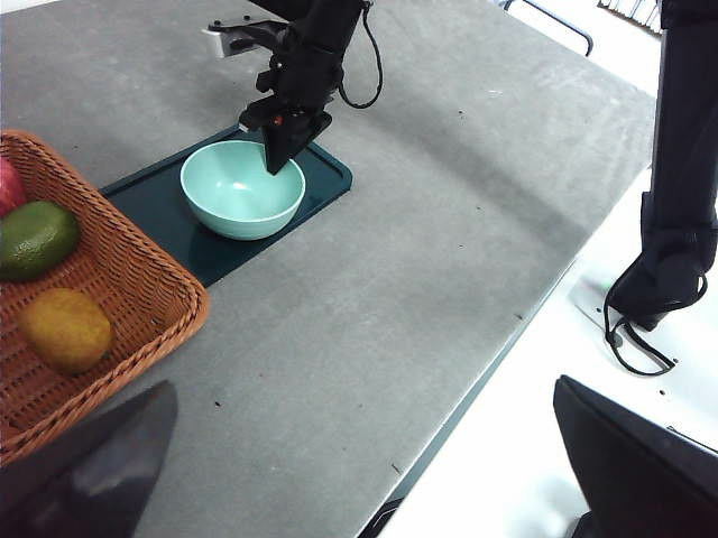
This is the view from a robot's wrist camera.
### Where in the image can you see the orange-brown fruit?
(x=65, y=328)

